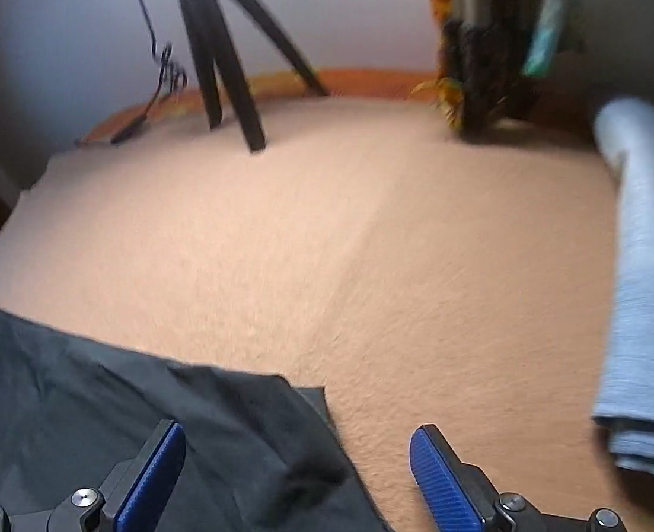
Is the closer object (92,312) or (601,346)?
(601,346)

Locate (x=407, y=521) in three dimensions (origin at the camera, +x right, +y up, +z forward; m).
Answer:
(0.030, -0.086, 0.101)

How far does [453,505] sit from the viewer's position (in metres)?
0.07

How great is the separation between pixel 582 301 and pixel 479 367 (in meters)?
0.06

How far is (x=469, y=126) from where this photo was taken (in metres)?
0.21

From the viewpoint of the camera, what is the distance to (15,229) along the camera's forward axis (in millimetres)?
388

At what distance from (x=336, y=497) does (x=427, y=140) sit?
212 millimetres

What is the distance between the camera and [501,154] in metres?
0.21

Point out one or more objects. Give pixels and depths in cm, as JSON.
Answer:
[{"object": "pants", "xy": [124, 419], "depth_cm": 14.8}, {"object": "black tripod", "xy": [225, 34], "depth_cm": 22.0}]

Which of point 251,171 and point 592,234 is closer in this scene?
point 592,234

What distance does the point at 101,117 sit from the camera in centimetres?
55.6

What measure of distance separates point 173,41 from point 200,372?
1.415ft

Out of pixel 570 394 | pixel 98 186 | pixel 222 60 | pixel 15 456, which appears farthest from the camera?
pixel 98 186

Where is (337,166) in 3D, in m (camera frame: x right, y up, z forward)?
(0.008, 0.065, 0.232)

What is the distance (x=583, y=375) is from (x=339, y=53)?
335 millimetres

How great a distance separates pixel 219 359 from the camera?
0.16 metres

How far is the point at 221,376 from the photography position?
144 millimetres

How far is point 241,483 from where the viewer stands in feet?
0.39
